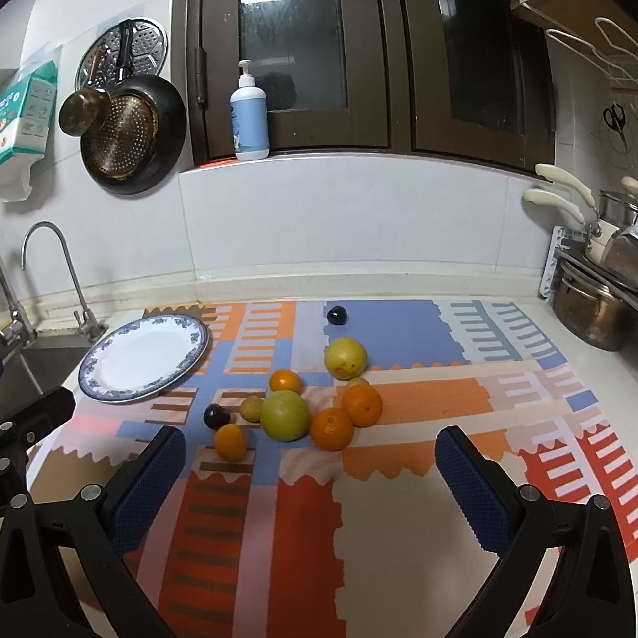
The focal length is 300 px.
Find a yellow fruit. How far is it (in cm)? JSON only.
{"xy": [345, 358], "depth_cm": 33.6}
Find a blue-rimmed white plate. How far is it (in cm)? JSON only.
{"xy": [144, 358], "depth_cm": 40.9}
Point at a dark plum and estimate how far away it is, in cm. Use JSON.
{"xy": [216, 416], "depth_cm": 29.1}
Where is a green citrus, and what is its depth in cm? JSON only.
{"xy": [284, 415], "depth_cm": 27.0}
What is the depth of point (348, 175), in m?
0.437
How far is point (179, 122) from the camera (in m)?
0.362
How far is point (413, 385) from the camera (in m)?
0.341
